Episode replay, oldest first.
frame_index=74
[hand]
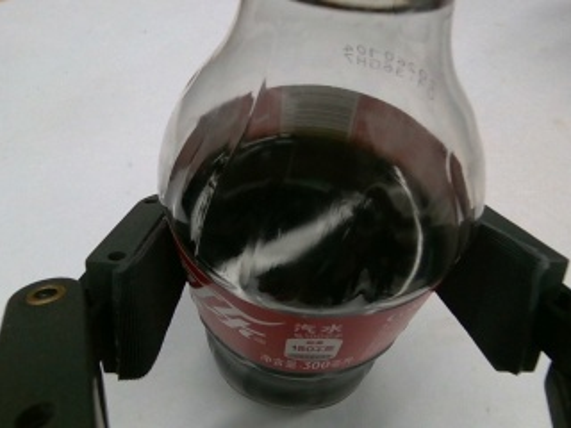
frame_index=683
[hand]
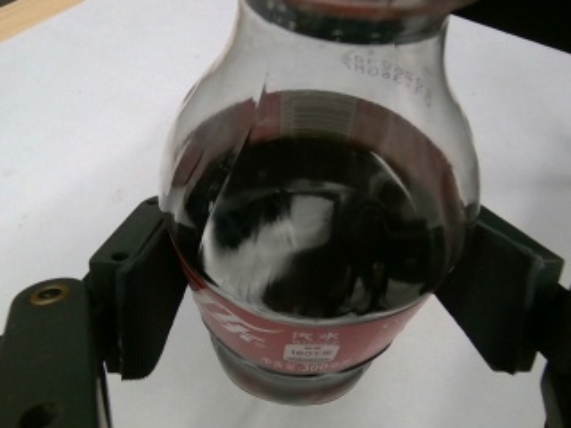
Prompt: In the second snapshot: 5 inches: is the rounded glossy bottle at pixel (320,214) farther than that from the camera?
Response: no

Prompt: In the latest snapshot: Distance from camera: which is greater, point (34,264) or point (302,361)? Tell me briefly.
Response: Point (34,264) is deeper.

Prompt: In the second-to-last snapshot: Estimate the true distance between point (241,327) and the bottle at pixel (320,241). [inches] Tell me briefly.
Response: Just about 1.0 inches.

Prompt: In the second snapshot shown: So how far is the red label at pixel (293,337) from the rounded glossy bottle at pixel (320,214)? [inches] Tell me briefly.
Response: They're about 1.1 inches apart.

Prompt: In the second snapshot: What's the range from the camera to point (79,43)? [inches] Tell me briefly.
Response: Somewhere near 13.9 inches.

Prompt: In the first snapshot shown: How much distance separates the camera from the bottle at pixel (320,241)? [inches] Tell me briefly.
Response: Close to 2.7 inches.

